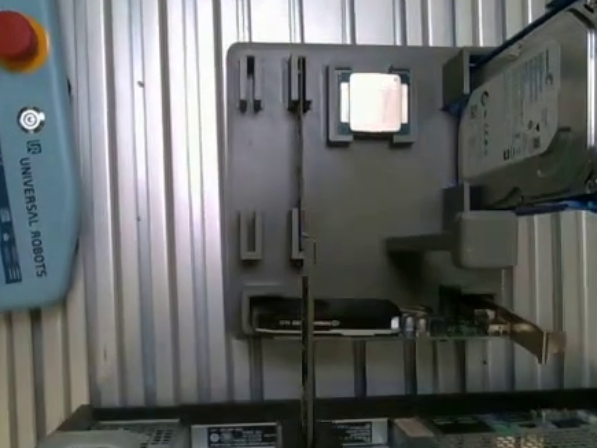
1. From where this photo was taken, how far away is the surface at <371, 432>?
38.5 centimeters
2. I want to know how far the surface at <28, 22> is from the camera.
33.5 centimeters
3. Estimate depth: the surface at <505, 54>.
37.0 centimeters
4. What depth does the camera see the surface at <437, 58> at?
42.5 centimeters
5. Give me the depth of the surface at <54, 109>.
35.3 centimeters
